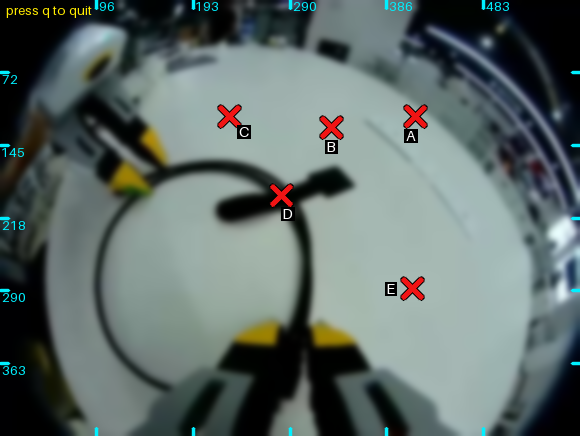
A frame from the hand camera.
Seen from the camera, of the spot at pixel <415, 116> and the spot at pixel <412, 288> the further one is the spot at pixel <415, 116>.
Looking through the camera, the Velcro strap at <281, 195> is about 0.169 metres away.
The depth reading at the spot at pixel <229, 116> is 0.235 metres.
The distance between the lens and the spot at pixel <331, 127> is 0.258 metres.
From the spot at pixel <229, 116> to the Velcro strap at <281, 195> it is 0.173 metres.
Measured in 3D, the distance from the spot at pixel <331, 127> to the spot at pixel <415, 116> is 0.444 metres.
